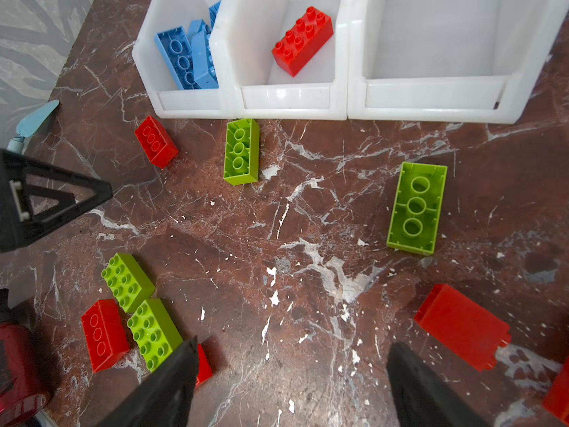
### In this photo, which way should my eyes move to go from the red lego near (306, 37) to the blue lego near (204, 70), right or left? Return JSON.
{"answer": "left"}

### Passing an item from the spot of the blue lego near (204, 70) to the spot of the red lego near (306, 37), which image direction does it move: right or left? Return JSON.
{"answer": "right"}

